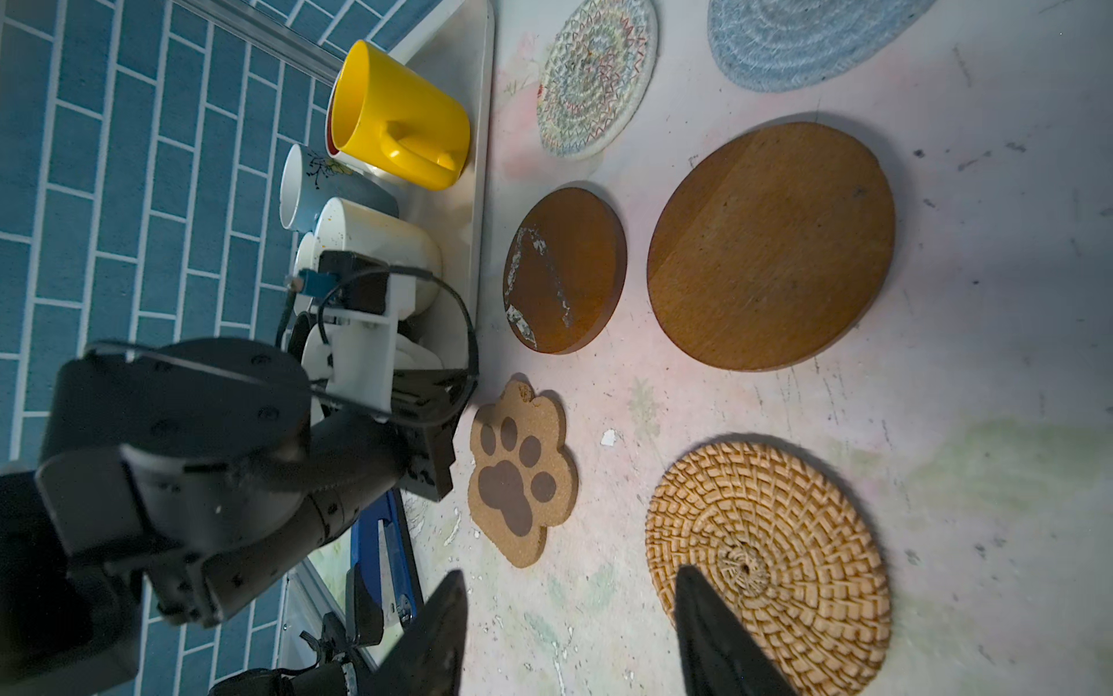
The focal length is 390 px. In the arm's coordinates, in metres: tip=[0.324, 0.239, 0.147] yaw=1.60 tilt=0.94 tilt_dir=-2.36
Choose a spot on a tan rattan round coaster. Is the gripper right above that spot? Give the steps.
Tan rattan round coaster: pixel (748, 515)
Spot straight below the gripper: (746, 510)
Gap right in the image ≈ 0.001 m
Gap up in the image ≈ -0.003 m
Image right, in the arm's axes = (cos(yaw), sin(yaw)) = (cos(1.60), sin(1.60)) = (-0.029, 1.000)
Image up, in the arm's axes = (-sin(yaw), cos(yaw)) = (-1.000, -0.029)
Move = gap right · image right + gap up · image up = 0.001 · (-0.029, 1.000) + (-0.003) · (-1.000, -0.029) = (0.003, 0.001) m
Goal = tip + move = (0.324, 0.239) + (0.003, 0.001) = (0.327, 0.240) m
Length of the move = √(0.003² + 0.001²) = 0.003 m
Lined up (within 0.02 m)? 0.003 < 0.02, so yes
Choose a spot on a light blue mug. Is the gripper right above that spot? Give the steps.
Light blue mug: pixel (319, 180)
Spot straight below the gripper: (746, 510)
Gap right in the image ≈ -0.312 m
Gap up in the image ≈ 0.246 m
Image right, in the arm's axes = (cos(yaw), sin(yaw)) = (cos(1.60), sin(1.60)) = (-0.029, 1.000)
Image up, in the arm's axes = (-sin(yaw), cos(yaw)) = (-1.000, -0.029)
Move = gap right · image right + gap up · image up = -0.312 · (-0.029, 1.000) + 0.246 · (-1.000, -0.029) = (-0.237, -0.319) m
Goal = tip + move = (0.324, 0.239) + (-0.237, -0.319) = (0.087, -0.080) m
Length of the move = √((-0.237)² + (-0.319)²) = 0.397 m
Lined up (within 0.02 m)? 0.397 ≥ 0.02, so no
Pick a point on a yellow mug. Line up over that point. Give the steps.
Yellow mug: pixel (400, 124)
Spot straight below the gripper: (746, 510)
Gap right in the image ≈ -0.221 m
Gap up in the image ≈ 0.267 m
Image right, in the arm's axes = (cos(yaw), sin(yaw)) = (cos(1.60), sin(1.60)) = (-0.029, 1.000)
Image up, in the arm's axes = (-sin(yaw), cos(yaw)) = (-1.000, -0.029)
Move = gap right · image right + gap up · image up = -0.221 · (-0.029, 1.000) + 0.267 · (-1.000, -0.029) = (-0.261, -0.229) m
Goal = tip + move = (0.324, 0.239) + (-0.261, -0.229) = (0.063, 0.010) m
Length of the move = √((-0.261)² + (-0.229)²) = 0.347 m
Already lined up (within 0.02 m)? 0.347 ≥ 0.02, so no
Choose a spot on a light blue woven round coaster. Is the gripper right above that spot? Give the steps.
Light blue woven round coaster: pixel (782, 44)
Spot straight below the gripper: (746, 510)
Gap right in the image ≈ 0.037 m
Gap up in the image ≈ 0.208 m
Image right, in the arm's axes = (cos(yaw), sin(yaw)) = (cos(1.60), sin(1.60)) = (-0.029, 1.000)
Image up, in the arm's axes = (-sin(yaw), cos(yaw)) = (-1.000, -0.029)
Move = gap right · image right + gap up · image up = 0.037 · (-0.029, 1.000) + 0.208 · (-1.000, -0.029) = (-0.209, 0.031) m
Goal = tip + move = (0.324, 0.239) + (-0.209, 0.031) = (0.115, 0.270) m
Length of the move = √((-0.209)² + 0.031²) = 0.211 m
Lined up (within 0.02 m)? 0.211 ≥ 0.02, so no
